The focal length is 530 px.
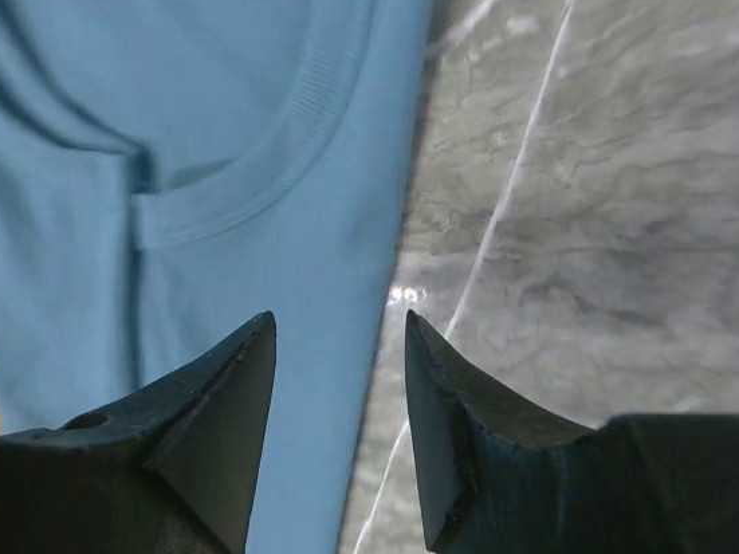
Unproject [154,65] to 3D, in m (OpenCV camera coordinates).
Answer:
(-0.080, -0.079, 0.191)

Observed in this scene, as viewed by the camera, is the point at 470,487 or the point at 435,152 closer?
the point at 470,487

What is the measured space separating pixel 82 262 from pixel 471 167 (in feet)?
0.565

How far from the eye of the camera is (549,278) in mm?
178

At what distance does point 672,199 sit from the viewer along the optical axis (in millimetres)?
161

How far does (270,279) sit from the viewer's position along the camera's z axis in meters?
0.206

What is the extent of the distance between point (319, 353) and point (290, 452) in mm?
52

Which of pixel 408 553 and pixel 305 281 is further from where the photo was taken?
pixel 408 553

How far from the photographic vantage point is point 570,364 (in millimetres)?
186

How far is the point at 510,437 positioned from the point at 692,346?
0.141 metres

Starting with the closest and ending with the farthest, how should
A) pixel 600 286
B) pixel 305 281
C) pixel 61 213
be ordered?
pixel 600 286, pixel 305 281, pixel 61 213

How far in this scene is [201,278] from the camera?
0.704ft

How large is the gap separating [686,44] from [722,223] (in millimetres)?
54

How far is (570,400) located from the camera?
0.623 ft

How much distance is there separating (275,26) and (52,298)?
6.40 inches

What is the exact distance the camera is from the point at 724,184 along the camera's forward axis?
157 millimetres

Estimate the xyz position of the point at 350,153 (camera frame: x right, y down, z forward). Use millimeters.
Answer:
(-7, -43, 182)

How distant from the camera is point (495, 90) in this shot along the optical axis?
0.540ft

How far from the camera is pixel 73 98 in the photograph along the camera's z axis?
0.672 feet

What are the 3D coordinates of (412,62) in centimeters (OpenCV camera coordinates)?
(1.4, -6.9, 16.8)

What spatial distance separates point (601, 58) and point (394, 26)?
63mm

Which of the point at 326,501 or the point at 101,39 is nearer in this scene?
the point at 101,39

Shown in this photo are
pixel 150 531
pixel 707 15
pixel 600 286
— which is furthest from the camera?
pixel 600 286
